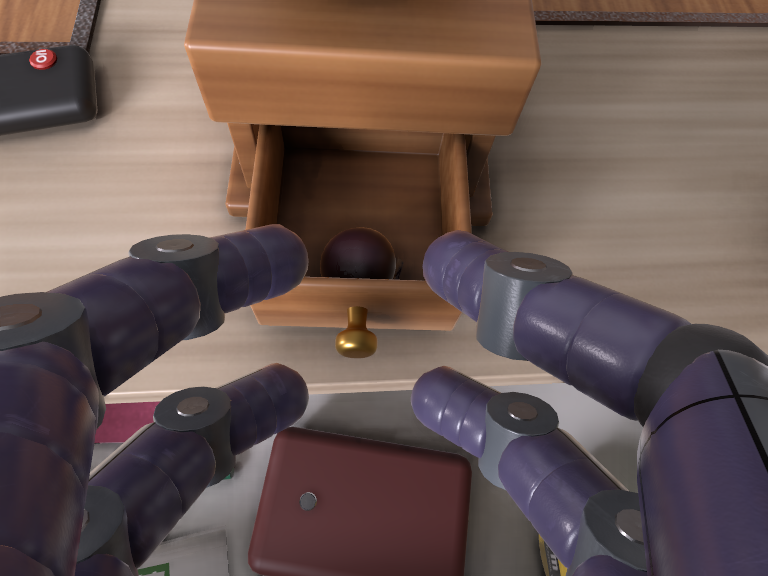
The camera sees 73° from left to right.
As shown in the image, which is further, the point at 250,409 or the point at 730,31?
the point at 730,31

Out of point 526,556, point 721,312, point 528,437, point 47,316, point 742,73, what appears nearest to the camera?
point 47,316

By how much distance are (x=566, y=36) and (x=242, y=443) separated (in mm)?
309

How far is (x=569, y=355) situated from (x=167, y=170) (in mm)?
233

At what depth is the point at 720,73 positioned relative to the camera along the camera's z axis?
318mm

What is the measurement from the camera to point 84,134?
0.272 metres

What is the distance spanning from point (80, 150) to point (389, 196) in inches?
6.41

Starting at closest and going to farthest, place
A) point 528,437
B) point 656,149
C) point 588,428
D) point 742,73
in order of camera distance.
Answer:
point 528,437
point 656,149
point 742,73
point 588,428

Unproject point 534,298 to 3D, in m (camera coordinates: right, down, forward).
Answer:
(0.031, 0.002, 0.108)

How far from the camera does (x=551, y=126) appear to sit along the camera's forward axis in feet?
0.961

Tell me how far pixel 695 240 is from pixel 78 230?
30.8 centimetres

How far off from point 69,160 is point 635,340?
0.913 ft

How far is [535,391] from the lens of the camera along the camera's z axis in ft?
1.473

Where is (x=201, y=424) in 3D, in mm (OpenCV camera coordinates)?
(-46, 34, 130)

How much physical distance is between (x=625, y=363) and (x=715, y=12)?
35.4 centimetres

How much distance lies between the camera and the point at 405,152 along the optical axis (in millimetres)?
257

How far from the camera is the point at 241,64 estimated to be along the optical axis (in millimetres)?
175

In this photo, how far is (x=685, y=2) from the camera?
13.29 inches

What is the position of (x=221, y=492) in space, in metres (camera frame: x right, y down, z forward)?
(-0.126, 0.158, 0.402)

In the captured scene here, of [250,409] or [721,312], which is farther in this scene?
[721,312]

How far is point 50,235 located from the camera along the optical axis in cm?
24.8

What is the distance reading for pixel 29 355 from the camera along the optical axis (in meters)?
0.073

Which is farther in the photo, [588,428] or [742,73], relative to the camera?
[588,428]
